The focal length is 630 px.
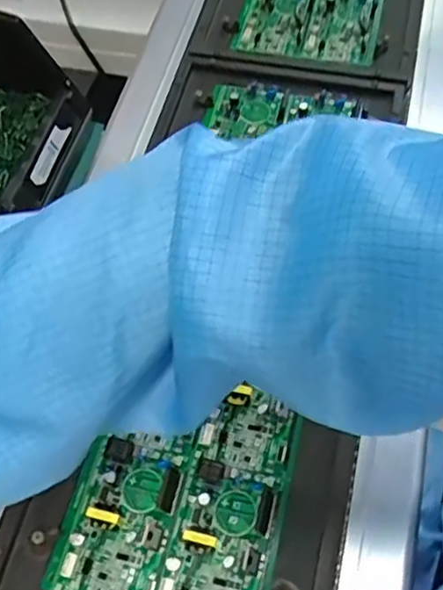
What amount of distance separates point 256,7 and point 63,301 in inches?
21.50

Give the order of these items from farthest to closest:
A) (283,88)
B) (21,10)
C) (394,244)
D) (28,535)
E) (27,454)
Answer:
(21,10) > (283,88) > (28,535) > (27,454) > (394,244)

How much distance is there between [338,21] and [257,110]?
156 mm

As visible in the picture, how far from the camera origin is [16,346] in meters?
0.27

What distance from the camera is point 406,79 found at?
62.4cm

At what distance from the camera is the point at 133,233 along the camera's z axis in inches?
10.52

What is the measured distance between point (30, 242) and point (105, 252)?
3.5 centimetres

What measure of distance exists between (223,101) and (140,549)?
421 mm

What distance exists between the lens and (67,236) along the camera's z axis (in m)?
0.27

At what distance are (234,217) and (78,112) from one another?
36.6cm

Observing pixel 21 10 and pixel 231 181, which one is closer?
pixel 231 181

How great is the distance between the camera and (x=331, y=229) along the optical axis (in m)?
0.23

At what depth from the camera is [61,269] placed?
264 mm

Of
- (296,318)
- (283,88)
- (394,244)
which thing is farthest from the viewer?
(283,88)

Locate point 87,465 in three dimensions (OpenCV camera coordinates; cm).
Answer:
(-9.9, 12.7, 46.9)

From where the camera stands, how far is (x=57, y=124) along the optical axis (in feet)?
1.83

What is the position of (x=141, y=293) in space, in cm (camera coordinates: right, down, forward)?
(-3.4, -0.1, 26.9)

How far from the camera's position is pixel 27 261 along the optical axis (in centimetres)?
26.7

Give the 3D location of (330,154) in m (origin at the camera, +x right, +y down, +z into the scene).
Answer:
(0.044, -0.056, 0.253)

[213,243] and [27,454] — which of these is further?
[27,454]

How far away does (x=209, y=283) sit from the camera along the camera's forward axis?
0.838 ft

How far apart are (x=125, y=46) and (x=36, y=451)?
2.343ft

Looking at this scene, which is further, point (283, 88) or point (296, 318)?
point (283, 88)
